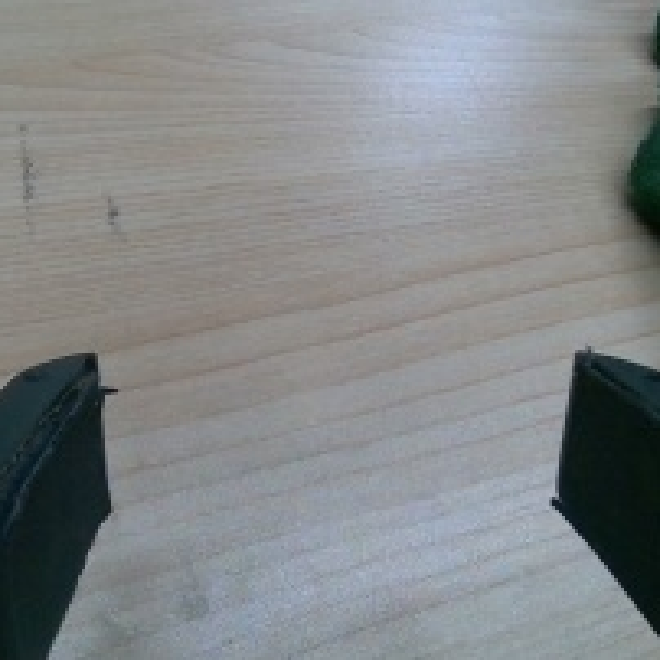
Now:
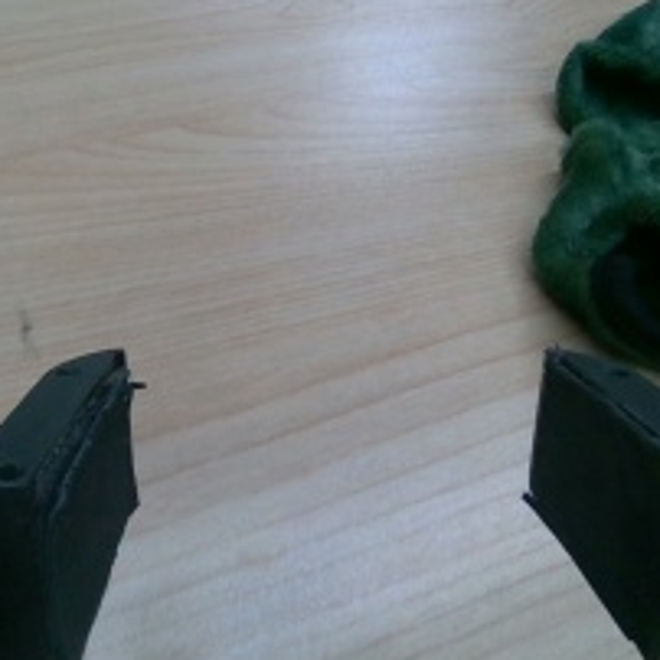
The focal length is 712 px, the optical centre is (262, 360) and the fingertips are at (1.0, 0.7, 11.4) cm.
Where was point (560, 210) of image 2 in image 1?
out of view
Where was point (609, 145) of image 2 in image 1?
out of view
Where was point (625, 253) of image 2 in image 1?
out of view
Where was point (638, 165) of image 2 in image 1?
out of view
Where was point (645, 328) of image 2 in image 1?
out of view
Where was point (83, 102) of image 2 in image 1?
[173, 11]
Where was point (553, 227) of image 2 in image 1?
[655, 149]
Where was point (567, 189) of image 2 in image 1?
out of view
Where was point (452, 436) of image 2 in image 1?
[542, 345]
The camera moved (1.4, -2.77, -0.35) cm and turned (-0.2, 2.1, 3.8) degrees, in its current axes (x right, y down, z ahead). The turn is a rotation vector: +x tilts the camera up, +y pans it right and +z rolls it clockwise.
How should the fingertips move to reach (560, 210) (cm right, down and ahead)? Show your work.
Same point in image 1: out of view, so can't triangulate
Depth by eye ≈ 20.6 cm
Right of the camera = (x − centre x) × depth / focal length = (560 − 262) × 20.6 / 712 = 8.6 cm
Down from the camera = (y − centre y) × depth / focal length = (210 − 360) × 20.6 / 712 = -4.3 cm
Offset = (right, down, depth) − fingertips = (8.6, -4.3, 20.6) − (1.0, 0.7, 11.4) = (7.6, -5.0, 9.2) cm
Would the fingertips close on that exact spot? no
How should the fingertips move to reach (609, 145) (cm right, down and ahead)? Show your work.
Same point in image 1: out of view, so can't triangulate
Depth by eye ≈ 21.1 cm
Right of the camera = (x − centre x) × depth / focal length = (609 − 262) × 21.1 / 712 = 10.3 cm
Down from the camera = (y − centre y) × depth / focal length = (145 − 360) × 21.1 / 712 = -6.4 cm
Offset = (right, down, depth) − fingertips = (10.3, -6.4, 21.1) − (1.0, 0.7, 11.4) = (9.3, -7.1, 9.7) cm
Would the fingertips close on that exact spot? no
